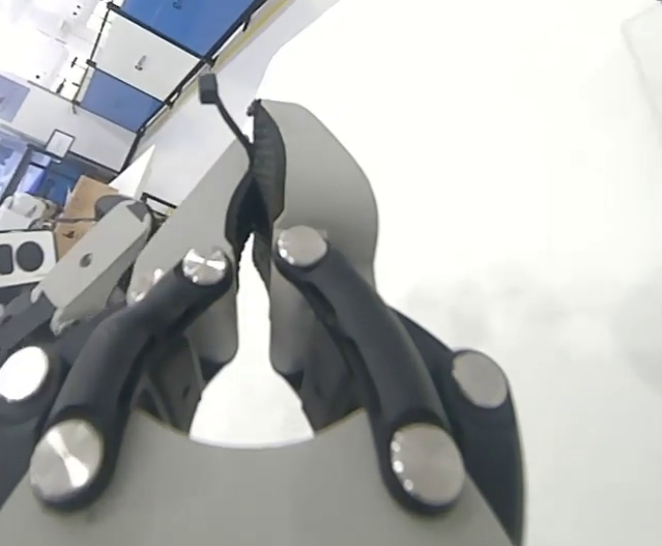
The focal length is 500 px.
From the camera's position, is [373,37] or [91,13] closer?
[373,37]

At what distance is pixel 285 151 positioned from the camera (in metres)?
0.104

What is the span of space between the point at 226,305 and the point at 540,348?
0.182 m

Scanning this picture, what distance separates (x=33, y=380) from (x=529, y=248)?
0.232 meters

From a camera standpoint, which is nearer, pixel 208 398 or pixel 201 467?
pixel 201 467

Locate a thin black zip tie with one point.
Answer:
[220,107]

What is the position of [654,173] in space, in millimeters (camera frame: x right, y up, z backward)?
(135, 45, -212)

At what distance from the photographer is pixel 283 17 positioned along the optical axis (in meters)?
2.535

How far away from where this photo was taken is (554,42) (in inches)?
10.48

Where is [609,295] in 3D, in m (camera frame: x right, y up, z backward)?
(0.112, -0.004, -0.217)

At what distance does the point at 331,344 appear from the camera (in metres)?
0.085

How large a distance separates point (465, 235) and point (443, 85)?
12.5cm

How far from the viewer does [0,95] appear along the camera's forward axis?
3.759 meters

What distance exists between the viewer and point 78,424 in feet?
0.208

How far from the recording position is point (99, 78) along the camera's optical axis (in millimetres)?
3901

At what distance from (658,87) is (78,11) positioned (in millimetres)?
6593

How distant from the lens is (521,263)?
0.252 metres

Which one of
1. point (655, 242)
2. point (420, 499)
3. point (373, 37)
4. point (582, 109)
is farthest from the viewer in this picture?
point (373, 37)
